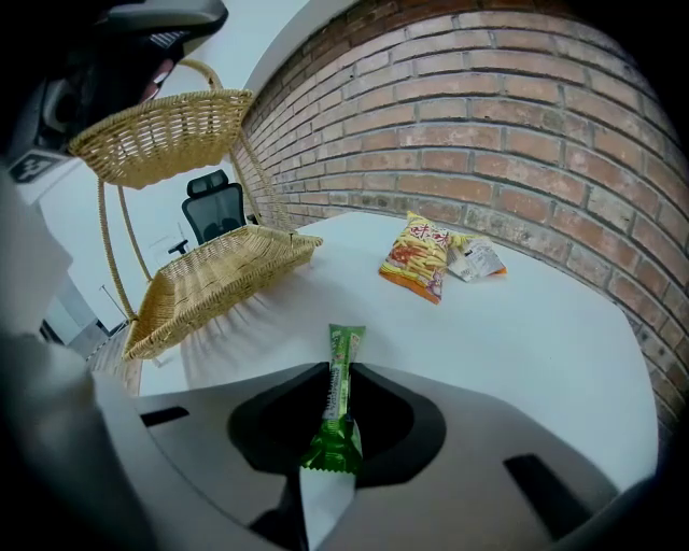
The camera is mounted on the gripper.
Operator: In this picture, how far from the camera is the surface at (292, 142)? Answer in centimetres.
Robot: 59.2 cm
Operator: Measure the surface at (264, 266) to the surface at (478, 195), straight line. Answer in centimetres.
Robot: 41.7 cm
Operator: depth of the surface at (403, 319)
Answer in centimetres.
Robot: 15.2 cm
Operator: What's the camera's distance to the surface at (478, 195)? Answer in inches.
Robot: 10.2 in
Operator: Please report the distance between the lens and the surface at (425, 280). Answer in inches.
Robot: 6.5 in
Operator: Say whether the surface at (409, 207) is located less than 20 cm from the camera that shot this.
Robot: no
